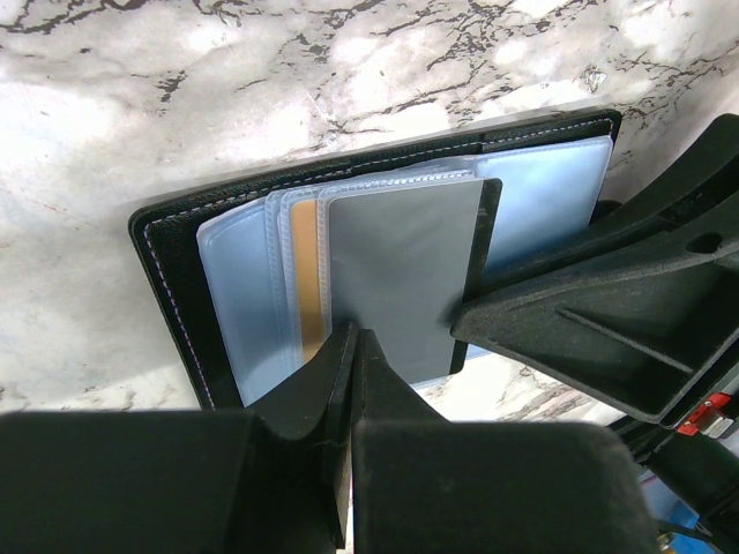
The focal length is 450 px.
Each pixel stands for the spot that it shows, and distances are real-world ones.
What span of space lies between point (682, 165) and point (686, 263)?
1.87 inches

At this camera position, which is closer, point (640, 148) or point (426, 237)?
point (426, 237)

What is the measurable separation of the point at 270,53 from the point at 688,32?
150mm

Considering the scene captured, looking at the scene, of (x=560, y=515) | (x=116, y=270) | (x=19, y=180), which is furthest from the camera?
(x=116, y=270)

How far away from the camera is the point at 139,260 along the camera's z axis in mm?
117

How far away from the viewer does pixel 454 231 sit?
5.74 inches

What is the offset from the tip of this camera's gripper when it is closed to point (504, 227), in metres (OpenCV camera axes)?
(0.052, -0.038, 0.009)

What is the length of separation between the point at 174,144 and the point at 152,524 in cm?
9.6

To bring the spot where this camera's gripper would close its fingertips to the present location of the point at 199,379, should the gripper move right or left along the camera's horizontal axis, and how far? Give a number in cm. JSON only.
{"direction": "left", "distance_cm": 4.8}

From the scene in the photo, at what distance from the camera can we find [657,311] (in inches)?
6.04

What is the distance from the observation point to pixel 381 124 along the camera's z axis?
0.412ft

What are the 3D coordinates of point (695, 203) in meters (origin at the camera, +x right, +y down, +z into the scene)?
(0.110, -0.027, 0.152)

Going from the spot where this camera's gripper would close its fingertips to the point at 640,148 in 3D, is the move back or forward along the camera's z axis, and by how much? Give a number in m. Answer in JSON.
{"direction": "forward", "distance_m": 0.033}

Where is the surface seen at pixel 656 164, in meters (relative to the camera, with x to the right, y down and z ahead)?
(0.122, -0.051, 0.193)

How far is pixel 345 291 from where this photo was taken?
142mm

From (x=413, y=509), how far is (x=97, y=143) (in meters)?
0.10

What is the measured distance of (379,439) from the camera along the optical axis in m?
0.03

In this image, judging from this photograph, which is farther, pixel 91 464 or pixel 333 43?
pixel 333 43

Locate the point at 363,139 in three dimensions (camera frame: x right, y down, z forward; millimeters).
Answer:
(-3, -40, 126)

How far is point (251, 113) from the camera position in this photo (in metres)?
0.11

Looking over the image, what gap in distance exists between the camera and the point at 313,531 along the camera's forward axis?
0.213 ft

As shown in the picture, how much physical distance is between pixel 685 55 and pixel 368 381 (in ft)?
0.56

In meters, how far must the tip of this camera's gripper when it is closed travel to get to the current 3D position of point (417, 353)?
0.04

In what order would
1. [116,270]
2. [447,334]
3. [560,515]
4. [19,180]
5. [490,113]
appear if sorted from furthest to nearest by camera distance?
[447,334] → [490,113] → [116,270] → [19,180] → [560,515]

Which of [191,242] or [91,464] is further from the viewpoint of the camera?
[191,242]

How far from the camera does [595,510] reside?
29mm
